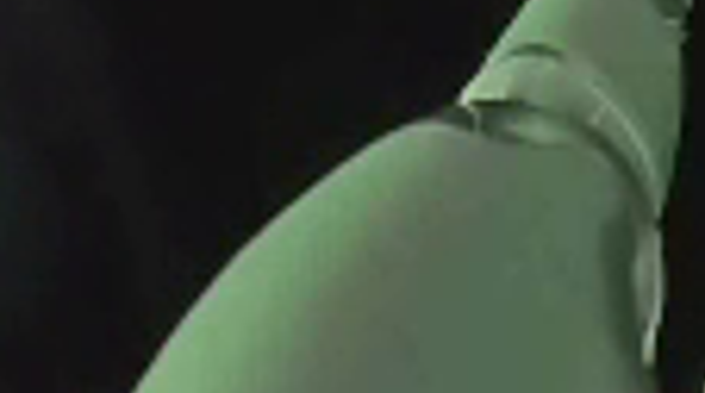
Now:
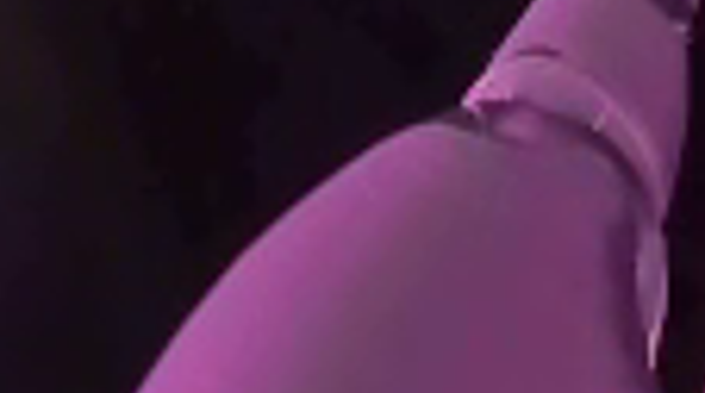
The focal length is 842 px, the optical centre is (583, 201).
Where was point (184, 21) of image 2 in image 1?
out of view
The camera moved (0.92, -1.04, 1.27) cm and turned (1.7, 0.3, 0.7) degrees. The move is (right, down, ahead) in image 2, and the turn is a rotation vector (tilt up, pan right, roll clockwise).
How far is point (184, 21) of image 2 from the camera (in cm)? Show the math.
Same point in image 1: out of view, so can't triangulate
Depth ≈ 66.3 cm
